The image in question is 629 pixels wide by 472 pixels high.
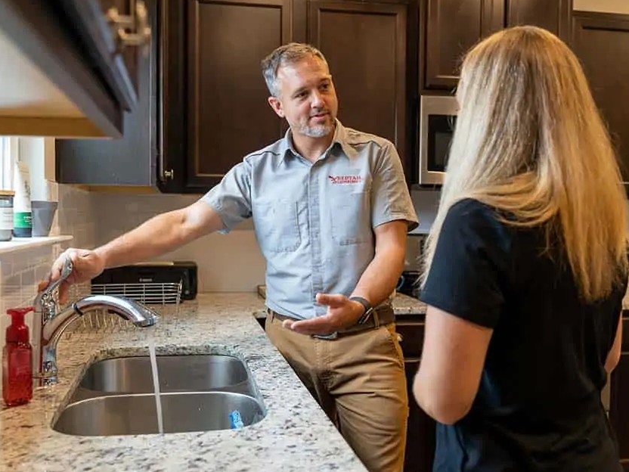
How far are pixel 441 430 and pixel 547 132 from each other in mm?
540

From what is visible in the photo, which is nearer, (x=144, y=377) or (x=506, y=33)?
(x=506, y=33)

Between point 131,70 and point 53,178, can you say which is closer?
point 131,70

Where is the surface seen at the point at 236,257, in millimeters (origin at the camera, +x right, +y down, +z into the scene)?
(-378, 104, 3164)

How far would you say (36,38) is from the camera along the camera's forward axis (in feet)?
1.42

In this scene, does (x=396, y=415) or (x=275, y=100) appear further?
(x=275, y=100)

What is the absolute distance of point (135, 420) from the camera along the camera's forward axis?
5.07 ft

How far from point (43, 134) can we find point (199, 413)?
3.06 ft

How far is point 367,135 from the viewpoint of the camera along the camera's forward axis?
79.7 inches

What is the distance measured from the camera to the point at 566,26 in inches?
115

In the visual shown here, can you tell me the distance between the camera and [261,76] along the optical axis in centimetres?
273

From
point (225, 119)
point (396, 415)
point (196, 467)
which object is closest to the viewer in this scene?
point (196, 467)

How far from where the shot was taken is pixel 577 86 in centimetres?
108

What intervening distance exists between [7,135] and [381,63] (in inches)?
85.0

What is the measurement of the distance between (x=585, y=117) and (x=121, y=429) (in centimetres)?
118

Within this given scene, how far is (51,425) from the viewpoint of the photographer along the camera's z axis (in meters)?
1.14

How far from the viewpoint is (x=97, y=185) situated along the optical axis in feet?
7.43

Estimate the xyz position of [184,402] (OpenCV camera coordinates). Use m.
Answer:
(-0.32, 0.40, 1.59)

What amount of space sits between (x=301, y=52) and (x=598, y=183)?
45.4 inches

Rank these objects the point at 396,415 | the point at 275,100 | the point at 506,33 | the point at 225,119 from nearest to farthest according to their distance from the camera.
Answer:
1. the point at 506,33
2. the point at 396,415
3. the point at 275,100
4. the point at 225,119

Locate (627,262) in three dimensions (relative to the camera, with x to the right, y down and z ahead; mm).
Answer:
(543, 45, 1150)

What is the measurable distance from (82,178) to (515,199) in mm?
1583

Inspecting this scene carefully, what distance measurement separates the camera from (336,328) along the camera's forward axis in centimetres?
163
